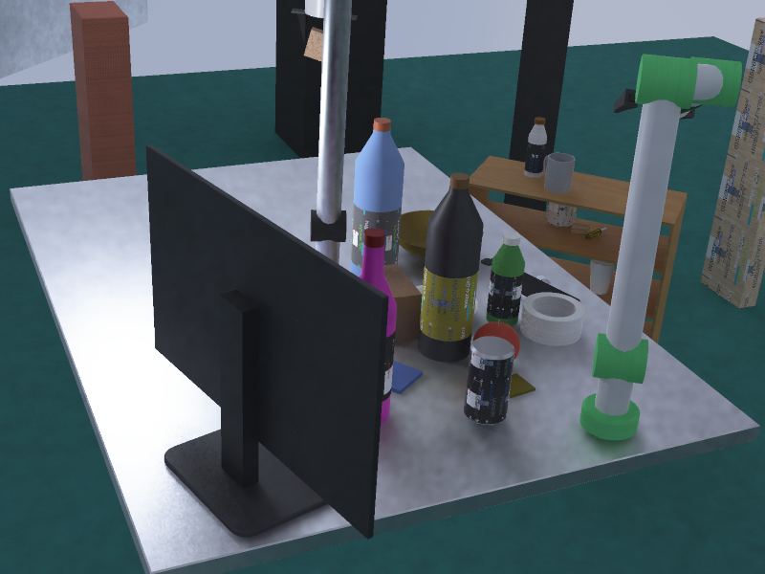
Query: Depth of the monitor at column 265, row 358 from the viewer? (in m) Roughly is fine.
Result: 1.4 m
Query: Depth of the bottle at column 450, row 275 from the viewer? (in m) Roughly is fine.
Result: 1.7 m
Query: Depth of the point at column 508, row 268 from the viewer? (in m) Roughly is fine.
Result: 1.9 m
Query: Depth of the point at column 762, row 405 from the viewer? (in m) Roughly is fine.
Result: 3.5 m
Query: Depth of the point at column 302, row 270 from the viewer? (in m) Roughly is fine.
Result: 1.3 m
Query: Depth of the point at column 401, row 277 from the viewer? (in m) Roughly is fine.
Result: 1.9 m
